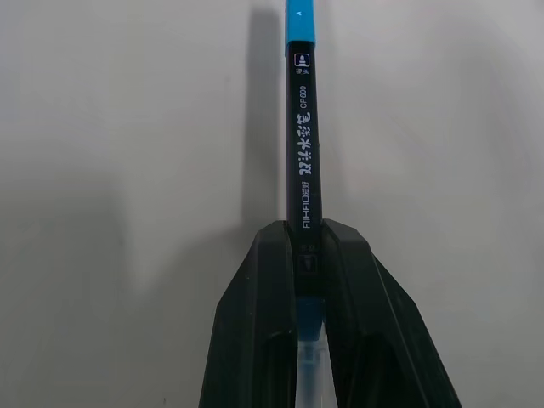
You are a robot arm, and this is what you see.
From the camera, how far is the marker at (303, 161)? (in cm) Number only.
9.5
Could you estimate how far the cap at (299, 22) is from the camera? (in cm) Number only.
10.8
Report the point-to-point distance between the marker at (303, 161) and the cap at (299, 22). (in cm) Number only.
5.0
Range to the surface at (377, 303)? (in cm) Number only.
6.4
